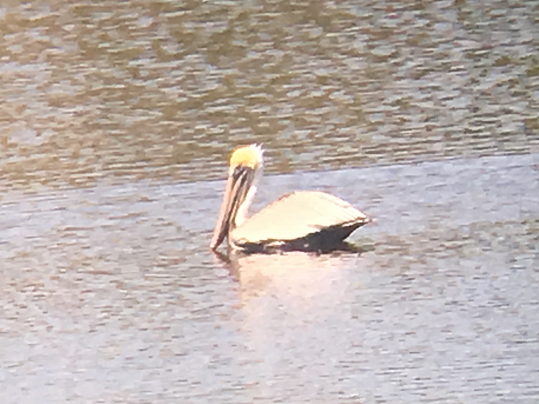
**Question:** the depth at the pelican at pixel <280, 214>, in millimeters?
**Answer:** 4665 millimeters

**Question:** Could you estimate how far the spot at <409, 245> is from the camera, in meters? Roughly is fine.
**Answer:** 4.71 meters

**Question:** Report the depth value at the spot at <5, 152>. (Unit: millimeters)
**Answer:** 5443 millimeters

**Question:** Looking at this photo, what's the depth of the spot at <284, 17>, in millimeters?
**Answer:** 5587 millimeters

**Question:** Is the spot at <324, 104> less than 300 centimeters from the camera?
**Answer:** no

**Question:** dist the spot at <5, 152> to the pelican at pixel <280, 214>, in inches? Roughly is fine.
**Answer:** 55 inches

